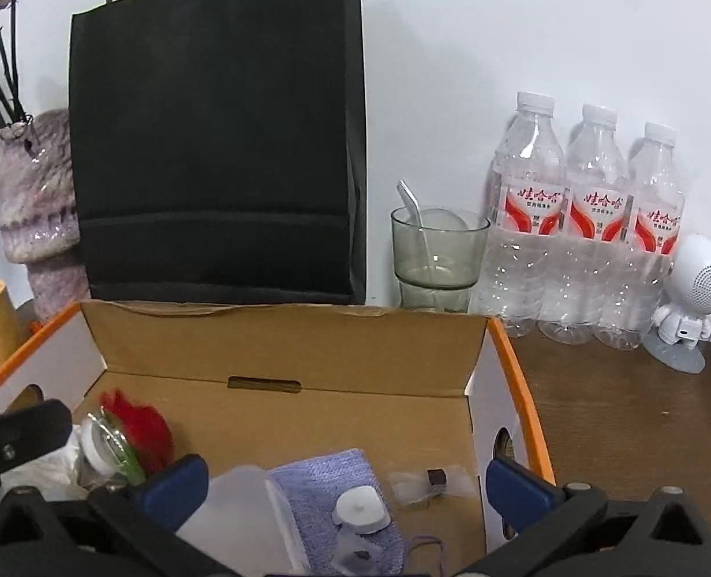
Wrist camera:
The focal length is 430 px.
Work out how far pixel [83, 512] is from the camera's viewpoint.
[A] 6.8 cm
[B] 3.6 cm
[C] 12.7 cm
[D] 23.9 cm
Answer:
[A]
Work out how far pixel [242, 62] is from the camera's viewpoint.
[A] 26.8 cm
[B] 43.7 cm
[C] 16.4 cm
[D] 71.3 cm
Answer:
[A]
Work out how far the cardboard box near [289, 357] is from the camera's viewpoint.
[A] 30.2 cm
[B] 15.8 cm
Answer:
[A]
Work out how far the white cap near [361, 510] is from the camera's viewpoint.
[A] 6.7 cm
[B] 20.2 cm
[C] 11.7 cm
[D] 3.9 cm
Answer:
[B]
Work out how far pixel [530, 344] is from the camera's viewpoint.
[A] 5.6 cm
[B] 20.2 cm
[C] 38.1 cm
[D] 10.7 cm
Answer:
[C]
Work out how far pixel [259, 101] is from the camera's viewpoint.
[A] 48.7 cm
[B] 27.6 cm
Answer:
[B]
